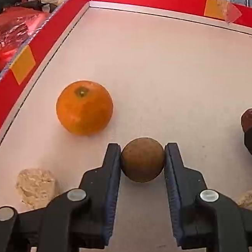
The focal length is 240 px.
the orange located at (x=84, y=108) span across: 33 mm
